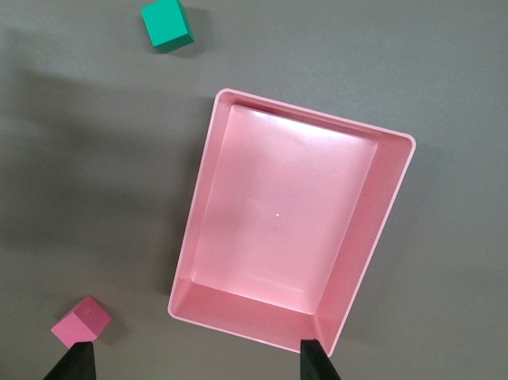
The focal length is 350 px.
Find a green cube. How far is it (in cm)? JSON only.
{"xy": [169, 31], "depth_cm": 44.8}
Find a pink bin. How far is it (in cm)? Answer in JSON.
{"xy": [297, 184], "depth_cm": 52.9}
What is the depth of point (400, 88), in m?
0.475
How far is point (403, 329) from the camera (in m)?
0.571
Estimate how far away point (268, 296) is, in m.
0.587
